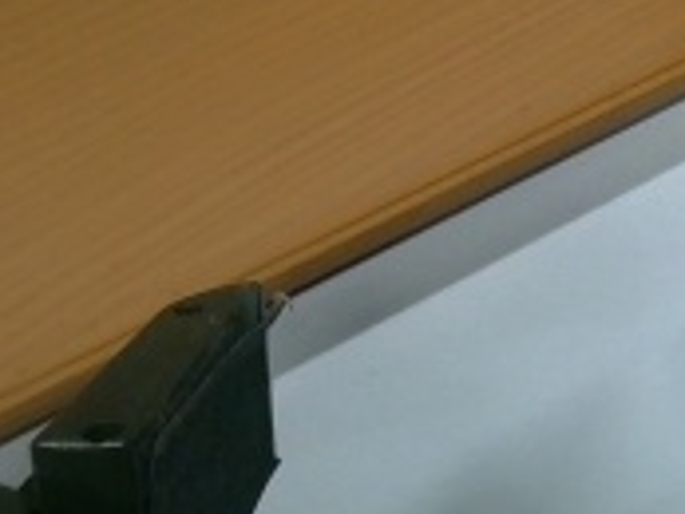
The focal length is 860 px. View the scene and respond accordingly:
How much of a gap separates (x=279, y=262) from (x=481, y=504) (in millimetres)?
51

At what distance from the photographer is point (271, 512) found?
0.422 feet

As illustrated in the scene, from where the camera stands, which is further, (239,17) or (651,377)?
(239,17)

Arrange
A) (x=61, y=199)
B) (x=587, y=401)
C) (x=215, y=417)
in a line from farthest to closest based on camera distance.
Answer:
(x=61, y=199)
(x=587, y=401)
(x=215, y=417)

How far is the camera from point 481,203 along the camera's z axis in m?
0.150

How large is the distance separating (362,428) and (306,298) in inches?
0.96

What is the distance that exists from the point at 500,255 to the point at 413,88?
0.119 ft

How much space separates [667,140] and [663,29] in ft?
0.082

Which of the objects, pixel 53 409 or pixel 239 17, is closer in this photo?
pixel 53 409

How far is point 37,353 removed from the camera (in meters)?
0.141

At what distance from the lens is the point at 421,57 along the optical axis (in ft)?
0.533

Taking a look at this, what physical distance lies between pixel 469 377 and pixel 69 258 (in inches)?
2.69

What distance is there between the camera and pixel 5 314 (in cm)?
14.4

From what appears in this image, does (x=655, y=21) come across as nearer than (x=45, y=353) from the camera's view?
No

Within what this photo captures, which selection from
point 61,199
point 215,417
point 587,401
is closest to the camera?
point 215,417

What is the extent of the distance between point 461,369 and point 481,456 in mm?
14

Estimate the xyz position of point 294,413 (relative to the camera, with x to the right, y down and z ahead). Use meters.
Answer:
(-0.007, 0.025, 0.135)

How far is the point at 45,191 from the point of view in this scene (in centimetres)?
15.4

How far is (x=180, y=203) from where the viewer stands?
15.1cm

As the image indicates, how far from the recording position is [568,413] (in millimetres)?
132

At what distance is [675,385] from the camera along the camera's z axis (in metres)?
0.132

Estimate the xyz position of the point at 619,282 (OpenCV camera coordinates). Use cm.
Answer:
(4.7, 0.4, 14.1)

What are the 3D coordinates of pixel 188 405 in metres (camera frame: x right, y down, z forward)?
(-0.013, 0.013, 0.075)
